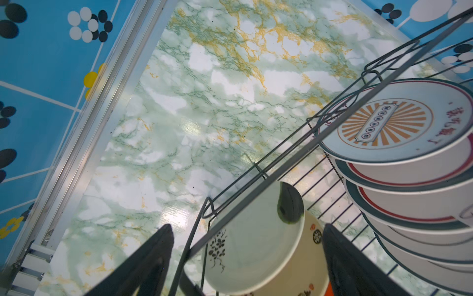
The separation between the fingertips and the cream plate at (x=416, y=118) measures 250mm.
